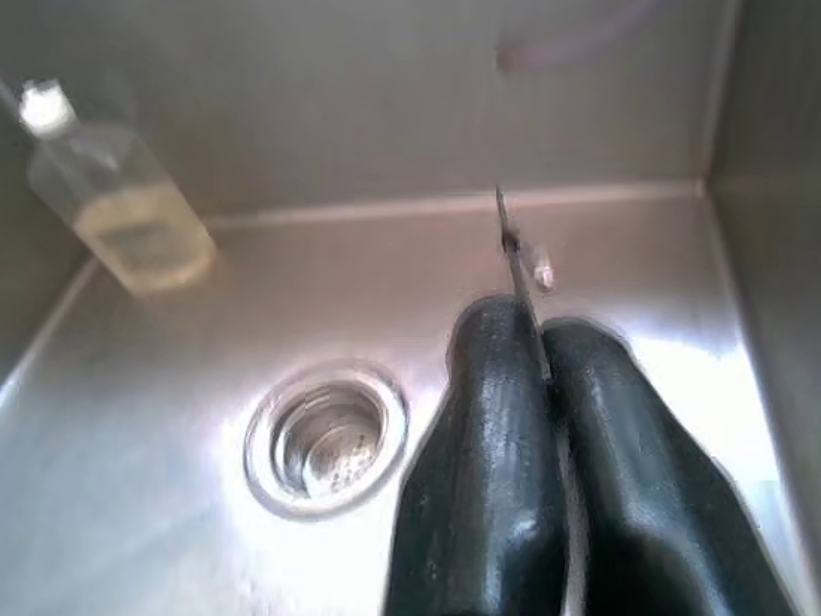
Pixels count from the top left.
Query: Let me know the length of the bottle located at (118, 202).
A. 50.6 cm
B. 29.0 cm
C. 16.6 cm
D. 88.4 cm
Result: C.
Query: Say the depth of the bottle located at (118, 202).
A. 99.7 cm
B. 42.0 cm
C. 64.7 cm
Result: B.
